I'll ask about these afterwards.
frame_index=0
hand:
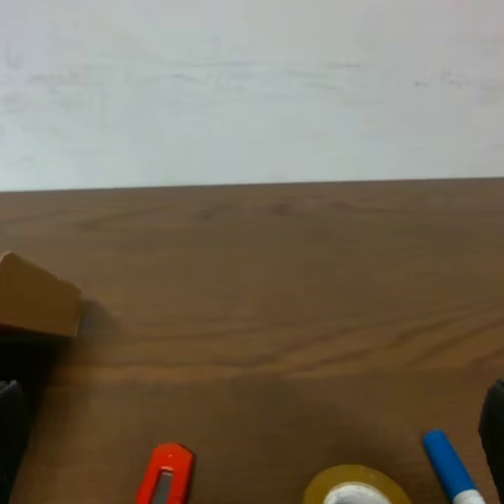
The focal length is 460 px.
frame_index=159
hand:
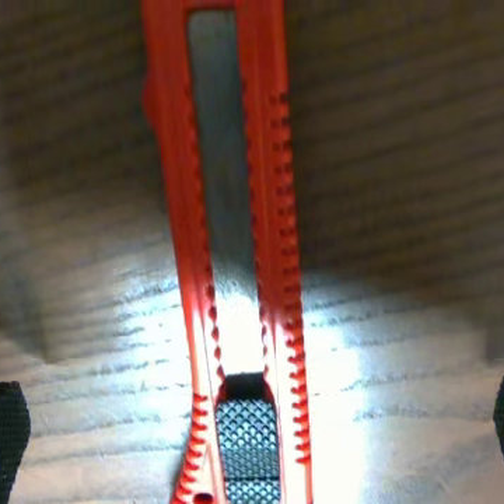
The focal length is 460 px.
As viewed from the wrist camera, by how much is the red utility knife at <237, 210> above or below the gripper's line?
1.6 in up.
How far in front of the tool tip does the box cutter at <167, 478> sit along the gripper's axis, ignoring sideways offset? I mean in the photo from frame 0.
Approx. 4.2 in.
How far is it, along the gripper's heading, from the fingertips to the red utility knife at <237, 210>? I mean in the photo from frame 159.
Approx. 0.6 in.
